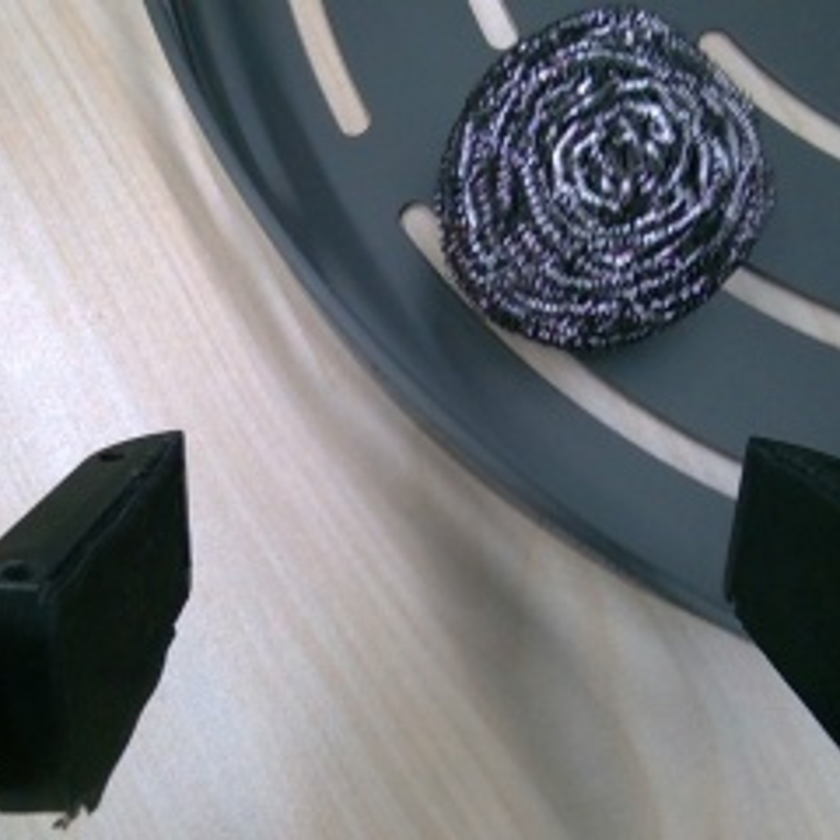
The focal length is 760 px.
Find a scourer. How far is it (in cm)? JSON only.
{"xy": [603, 169], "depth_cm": 13.2}
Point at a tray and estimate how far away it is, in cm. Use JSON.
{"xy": [414, 71], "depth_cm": 17.5}
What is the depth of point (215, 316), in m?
0.173
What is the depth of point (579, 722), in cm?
16.2
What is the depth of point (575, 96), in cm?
13.4
